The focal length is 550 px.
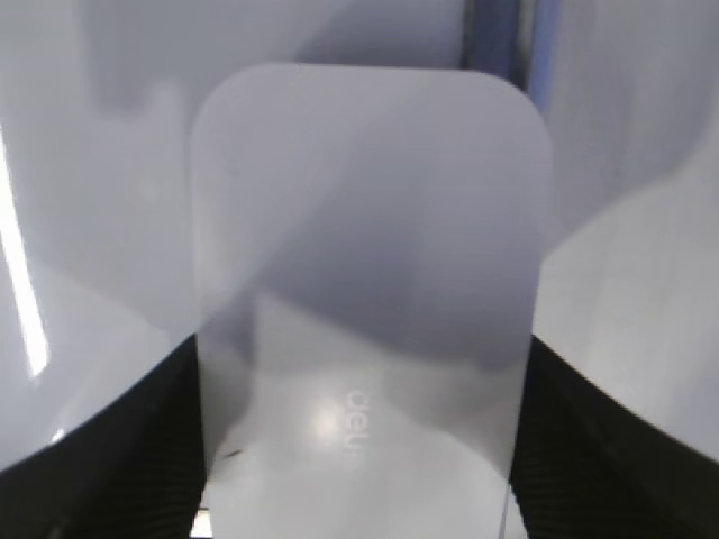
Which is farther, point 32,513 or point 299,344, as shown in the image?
point 299,344

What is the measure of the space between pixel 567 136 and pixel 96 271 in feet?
0.388

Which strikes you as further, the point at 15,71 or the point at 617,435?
the point at 15,71

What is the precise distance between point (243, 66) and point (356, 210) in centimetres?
4.8

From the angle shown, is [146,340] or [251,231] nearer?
[251,231]

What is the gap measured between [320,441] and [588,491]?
4.9 centimetres

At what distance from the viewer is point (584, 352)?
15.1cm

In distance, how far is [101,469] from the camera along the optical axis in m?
0.070

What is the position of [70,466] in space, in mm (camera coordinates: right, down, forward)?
(-37, 28, 71)

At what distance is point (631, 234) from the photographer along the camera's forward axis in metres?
0.138

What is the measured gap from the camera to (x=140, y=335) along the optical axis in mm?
144

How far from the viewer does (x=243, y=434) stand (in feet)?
0.348

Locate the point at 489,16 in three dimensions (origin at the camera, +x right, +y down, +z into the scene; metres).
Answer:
(0.026, -0.047, 0.113)

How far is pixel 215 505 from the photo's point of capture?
0.112 m

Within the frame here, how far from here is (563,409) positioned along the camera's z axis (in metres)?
0.086

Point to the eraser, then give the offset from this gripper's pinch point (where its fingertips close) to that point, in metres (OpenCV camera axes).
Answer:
(371, 225), offset (0.003, -0.030, -0.027)

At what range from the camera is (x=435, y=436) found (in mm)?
105
